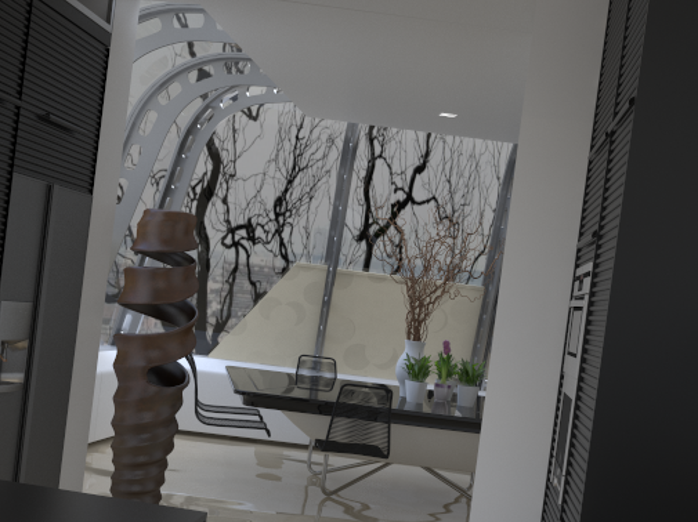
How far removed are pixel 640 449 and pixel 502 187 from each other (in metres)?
8.33

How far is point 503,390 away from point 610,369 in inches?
56.9

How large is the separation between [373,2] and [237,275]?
5.88m

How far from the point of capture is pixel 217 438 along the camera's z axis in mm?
11437

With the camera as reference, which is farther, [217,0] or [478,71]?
[478,71]

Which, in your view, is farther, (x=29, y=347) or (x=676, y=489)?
(x=29, y=347)

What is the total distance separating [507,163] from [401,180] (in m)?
0.99

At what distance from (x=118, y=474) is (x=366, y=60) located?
2.91 m

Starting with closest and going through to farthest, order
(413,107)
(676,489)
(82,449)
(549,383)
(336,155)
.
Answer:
(676,489) → (549,383) → (82,449) → (413,107) → (336,155)

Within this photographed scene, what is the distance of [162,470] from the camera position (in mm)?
7040

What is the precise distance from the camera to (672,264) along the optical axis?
3.48 metres

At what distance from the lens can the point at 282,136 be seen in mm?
11356

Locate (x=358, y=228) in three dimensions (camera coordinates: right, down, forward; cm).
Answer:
(9, -30, 1169)

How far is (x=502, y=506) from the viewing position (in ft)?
16.0

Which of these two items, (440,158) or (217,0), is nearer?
(217,0)

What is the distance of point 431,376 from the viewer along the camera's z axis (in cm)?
1209

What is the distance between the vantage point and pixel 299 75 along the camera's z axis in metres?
8.33

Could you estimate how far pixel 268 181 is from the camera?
1150cm

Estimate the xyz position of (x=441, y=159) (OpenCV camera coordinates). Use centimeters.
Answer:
(85, -93, 1156)

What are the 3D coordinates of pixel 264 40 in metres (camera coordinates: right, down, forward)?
(-0.50, -1.30, 7.32)

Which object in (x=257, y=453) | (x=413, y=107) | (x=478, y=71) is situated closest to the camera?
(x=478, y=71)

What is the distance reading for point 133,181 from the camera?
9.79 metres

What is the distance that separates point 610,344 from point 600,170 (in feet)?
3.53
